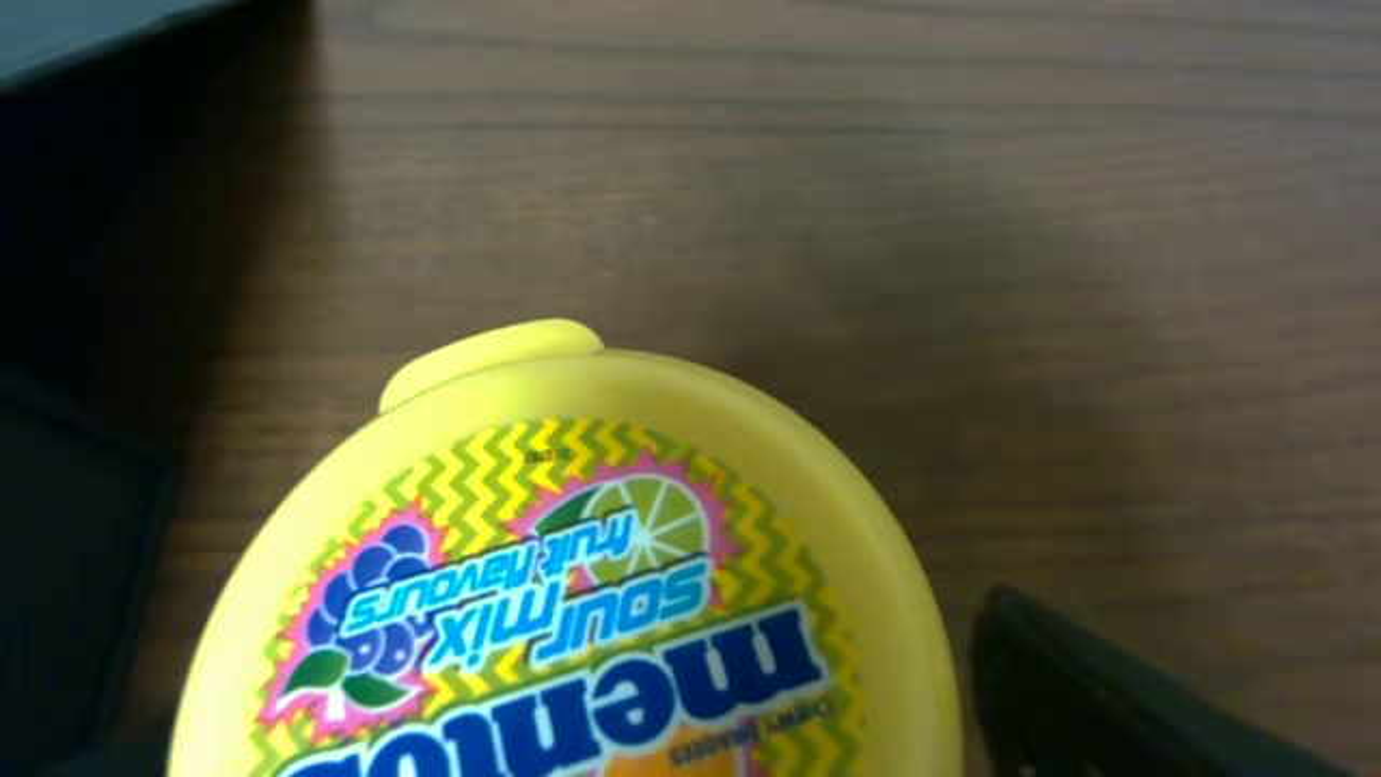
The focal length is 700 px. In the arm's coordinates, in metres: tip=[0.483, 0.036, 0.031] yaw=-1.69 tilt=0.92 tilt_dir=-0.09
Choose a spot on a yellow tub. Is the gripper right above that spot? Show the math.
Yellow tub: at (583, 581)
Spot straight below the gripper: (682, 642)
Error right in the image ≈ -0.008 m
Error up in the image ≈ 0.001 m
Image right, in the arm's axes = (cos(yaw), sin(yaw)) = (cos(-1.69), sin(-1.69)) = (-0.119, -0.993)
Image up, in the arm's axes = (-sin(yaw), cos(yaw)) = (0.993, -0.119)
Move = error right · image right + error up · image up = -0.008 · (-0.119, -0.993) + 0.001 · (0.993, -0.119) = (0.002, 0.008) m
Goal = tip + move = (0.483, 0.036) + (0.002, 0.008) = (0.485, 0.044) m
Length of the move = √(0.002² + 0.008²) = 0.008 m
Lined up (within 0.02 m)? 0.008 < 0.02, so yes
